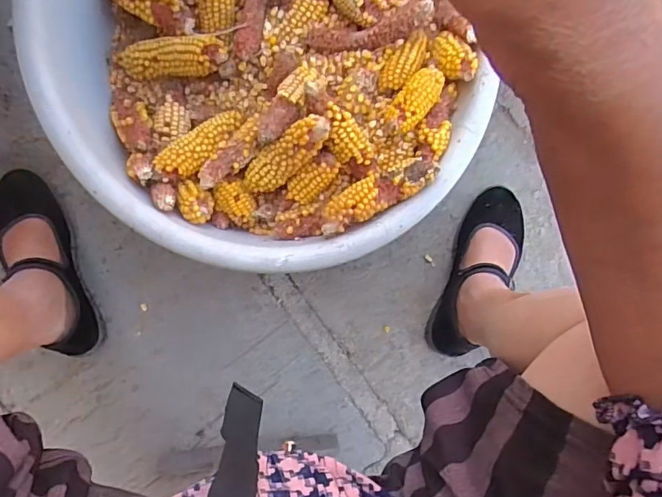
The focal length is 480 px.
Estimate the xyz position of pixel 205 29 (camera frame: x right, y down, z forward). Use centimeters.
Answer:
(-13.9, -24.1, 53.8)

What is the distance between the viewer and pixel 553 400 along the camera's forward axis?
28.8 cm

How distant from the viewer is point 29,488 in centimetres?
32.2

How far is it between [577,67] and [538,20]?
0.73 inches

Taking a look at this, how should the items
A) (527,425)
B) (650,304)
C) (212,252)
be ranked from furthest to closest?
(212,252) > (527,425) > (650,304)

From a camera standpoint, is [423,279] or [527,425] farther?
[423,279]

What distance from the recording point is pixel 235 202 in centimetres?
53.8

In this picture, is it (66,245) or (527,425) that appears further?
(66,245)

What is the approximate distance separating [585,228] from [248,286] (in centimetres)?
51.4

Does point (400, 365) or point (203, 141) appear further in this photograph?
point (400, 365)

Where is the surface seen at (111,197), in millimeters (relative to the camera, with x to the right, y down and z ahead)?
(-217, -50, 467)

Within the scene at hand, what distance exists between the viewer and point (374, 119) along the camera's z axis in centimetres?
54.8

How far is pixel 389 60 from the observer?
21.56 inches

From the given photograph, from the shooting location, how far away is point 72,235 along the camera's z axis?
0.620 m

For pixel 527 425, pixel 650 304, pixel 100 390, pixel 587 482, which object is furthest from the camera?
pixel 100 390

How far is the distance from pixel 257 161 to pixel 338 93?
4.64 inches

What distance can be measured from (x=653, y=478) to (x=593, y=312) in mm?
67

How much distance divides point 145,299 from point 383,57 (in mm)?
426

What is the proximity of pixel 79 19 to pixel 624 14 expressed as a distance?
20.93 inches

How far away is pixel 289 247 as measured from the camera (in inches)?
19.95

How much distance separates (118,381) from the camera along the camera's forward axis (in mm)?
633

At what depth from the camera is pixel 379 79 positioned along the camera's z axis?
548 mm

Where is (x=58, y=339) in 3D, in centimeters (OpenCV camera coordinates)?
(-32.3, 10.8, 54.9)
